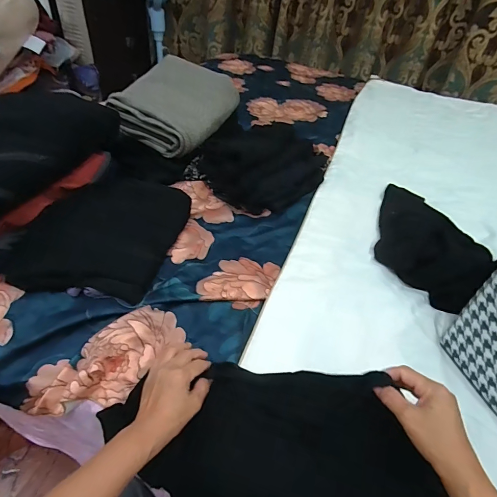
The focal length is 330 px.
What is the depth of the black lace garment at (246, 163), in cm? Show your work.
Edge pixels: (185, 170), (323, 170)
Actual size: about 36.7 cm
Apparent size = 323 - 185 = 138 px
Distance = focal length * actual size / apparent size = 330 * 36.7 / 138 = 87.8 cm
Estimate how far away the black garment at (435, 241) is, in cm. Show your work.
Edge pixels: (384, 192), (490, 276)
Actual size: about 30.4 cm
Apparent size = sqrt((490 - 384)^2 + (276 - 192)^2) = 135 px
Distance = focal length * actual size / apparent size = 330 * 30.4 / 135 = 74.3 cm
